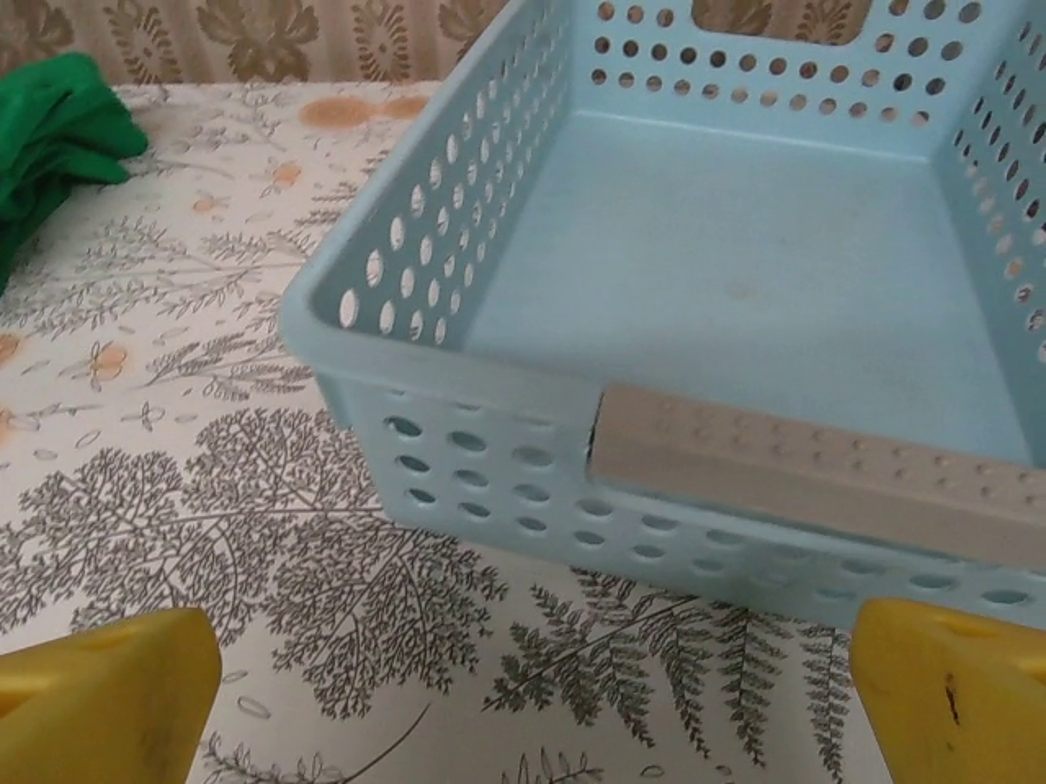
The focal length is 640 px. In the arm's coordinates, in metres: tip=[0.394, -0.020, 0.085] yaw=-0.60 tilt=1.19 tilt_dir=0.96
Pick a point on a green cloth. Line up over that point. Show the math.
Green cloth: at (67, 129)
Where the gripper would land: (528, 761)
Gap right in the image ≈ -0.194 m
Gap up in the image ≈ 0.230 m
Image right, in the arm's axes = (cos(yaw), sin(yaw)) = (cos(-0.60), sin(-0.60)) = (0.825, -0.565)
Image up, in the arm's axes = (-sin(yaw), cos(yaw)) = (0.565, 0.825)
Move = gap right × image right + gap up × image up = -0.194 × (0.825, -0.565) + 0.230 × (0.565, 0.825) = (-0.030, 0.299) m
New position = tip + move = (0.394, -0.020) + (-0.030, 0.299) = (0.364, 0.279) m
Length of the move = √((-0.030)² + 0.299²) = 0.301 m
Already lined up (within 0.02 m)? 0.301 ≥ 0.02, so no
